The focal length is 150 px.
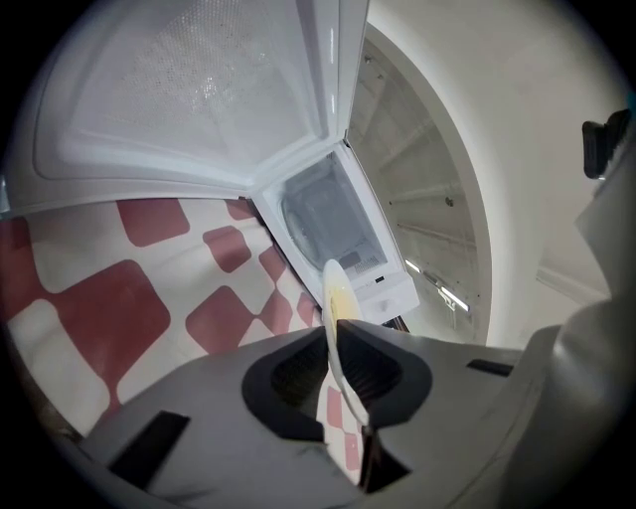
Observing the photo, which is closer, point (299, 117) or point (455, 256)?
point (299, 117)

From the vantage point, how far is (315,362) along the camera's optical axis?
0.280 ft

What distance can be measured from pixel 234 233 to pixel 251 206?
10.7 centimetres

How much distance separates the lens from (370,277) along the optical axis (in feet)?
1.145

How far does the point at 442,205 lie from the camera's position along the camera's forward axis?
227.0cm

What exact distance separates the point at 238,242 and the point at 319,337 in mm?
208

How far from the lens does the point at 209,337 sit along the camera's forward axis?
0.116m

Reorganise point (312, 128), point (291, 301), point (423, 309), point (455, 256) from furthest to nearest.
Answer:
point (423, 309), point (455, 256), point (291, 301), point (312, 128)

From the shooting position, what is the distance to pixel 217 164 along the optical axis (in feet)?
0.513

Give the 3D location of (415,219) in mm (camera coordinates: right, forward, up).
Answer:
(2067, 3201, 769)

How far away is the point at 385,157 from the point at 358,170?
3.605 m

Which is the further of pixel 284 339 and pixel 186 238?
pixel 186 238

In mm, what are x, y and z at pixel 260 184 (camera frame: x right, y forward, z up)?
(-128, 264, 131)

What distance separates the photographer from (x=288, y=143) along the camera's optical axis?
20.5 centimetres

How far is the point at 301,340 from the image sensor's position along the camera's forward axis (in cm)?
7.9

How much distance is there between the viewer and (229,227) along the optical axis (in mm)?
219

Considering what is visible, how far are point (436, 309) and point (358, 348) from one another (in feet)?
16.126
